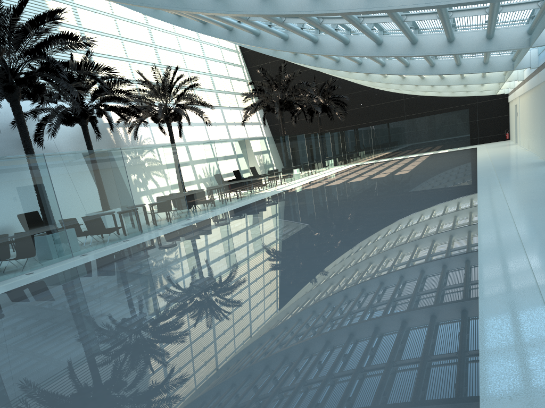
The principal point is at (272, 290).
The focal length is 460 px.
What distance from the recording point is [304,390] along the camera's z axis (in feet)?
11.6

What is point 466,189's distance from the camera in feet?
41.6

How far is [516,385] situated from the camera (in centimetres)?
310

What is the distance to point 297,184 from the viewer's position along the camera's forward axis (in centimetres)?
2580

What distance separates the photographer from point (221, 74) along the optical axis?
3510cm

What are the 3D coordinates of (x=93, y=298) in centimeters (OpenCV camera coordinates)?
(-289, 14, 751)

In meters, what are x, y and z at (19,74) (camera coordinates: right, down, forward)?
(-6.37, -5.45, 11.68)

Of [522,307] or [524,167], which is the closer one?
[522,307]

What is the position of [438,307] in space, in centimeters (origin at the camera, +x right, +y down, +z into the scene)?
(169, 18, 471)

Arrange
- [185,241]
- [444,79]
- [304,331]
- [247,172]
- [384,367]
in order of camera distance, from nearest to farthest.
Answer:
[384,367] < [304,331] < [185,241] < [247,172] < [444,79]

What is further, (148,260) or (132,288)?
(148,260)

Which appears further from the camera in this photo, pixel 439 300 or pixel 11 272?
pixel 11 272

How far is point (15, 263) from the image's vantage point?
417 inches

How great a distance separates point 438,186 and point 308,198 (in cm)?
478

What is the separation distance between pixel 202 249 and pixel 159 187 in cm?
619

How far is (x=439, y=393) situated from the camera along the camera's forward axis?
3190 mm

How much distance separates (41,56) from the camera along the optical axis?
10.9 metres

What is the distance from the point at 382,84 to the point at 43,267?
26076 millimetres

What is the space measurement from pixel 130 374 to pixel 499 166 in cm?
1684

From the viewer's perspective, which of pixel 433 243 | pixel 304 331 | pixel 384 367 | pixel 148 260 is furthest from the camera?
pixel 148 260

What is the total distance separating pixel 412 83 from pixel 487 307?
2296cm

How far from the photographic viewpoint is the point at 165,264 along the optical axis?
9.38 m

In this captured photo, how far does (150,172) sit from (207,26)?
503 cm
